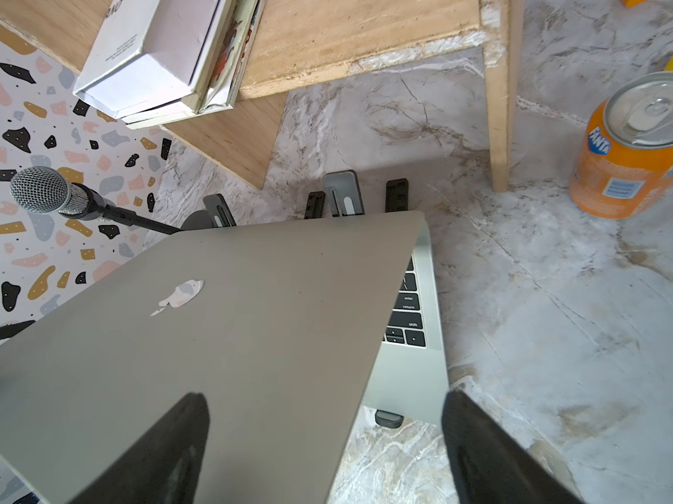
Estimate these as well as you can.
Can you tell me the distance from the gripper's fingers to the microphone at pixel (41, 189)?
41 centimetres from the fingertips.
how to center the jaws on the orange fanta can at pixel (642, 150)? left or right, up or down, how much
That's 21 centimetres right and 5 centimetres up.
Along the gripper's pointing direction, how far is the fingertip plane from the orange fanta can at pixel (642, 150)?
That'd be 14 centimetres.
